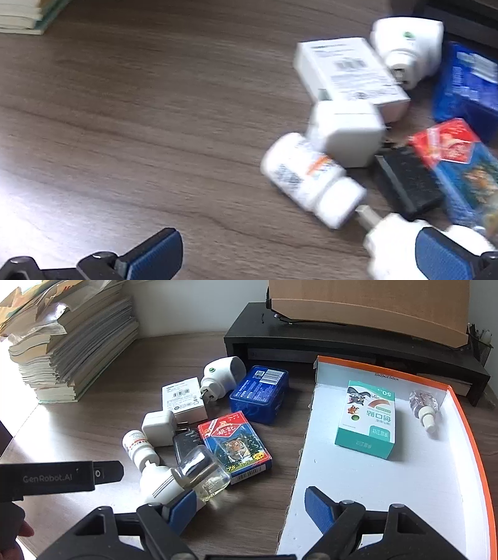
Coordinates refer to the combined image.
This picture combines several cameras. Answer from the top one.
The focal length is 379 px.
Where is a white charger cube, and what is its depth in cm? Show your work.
Pixel: (345, 132)
Edge pixels: (314, 107), (378, 150)
Size in pixels = √((378 - 314)² + (150 - 107)²) = 77 px
True size ≈ 5.0 cm
Depth = focal length × true size / size in pixels = 379 × 5.0 / 77 = 24.6 cm
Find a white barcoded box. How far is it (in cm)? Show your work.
Pixel: (347, 73)
Edge pixels: (294, 58), (402, 89)
Size in pixels = √((402 - 294)² + (89 - 58)²) = 112 px
True size ≈ 9.0 cm
Depth = focal length × true size / size in pixels = 379 × 9.0 / 112 = 30.5 cm
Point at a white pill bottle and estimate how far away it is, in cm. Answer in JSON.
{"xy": [309, 180], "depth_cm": 21.4}
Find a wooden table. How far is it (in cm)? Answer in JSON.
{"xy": [98, 114], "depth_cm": 24.9}
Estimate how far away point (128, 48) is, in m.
0.296
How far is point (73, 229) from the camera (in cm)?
19.5
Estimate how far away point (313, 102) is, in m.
0.293
